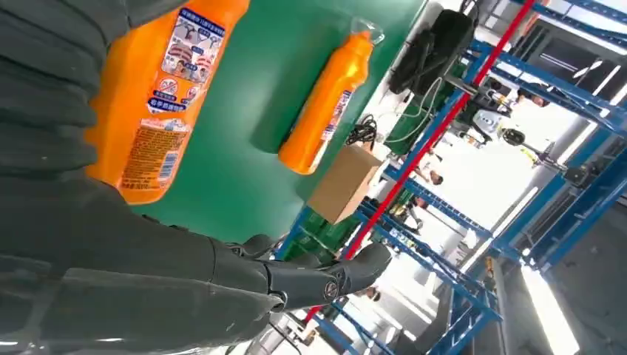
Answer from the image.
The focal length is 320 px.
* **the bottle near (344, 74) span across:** 7 cm
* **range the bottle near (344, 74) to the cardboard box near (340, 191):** 49 cm
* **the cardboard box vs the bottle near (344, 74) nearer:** The bottle
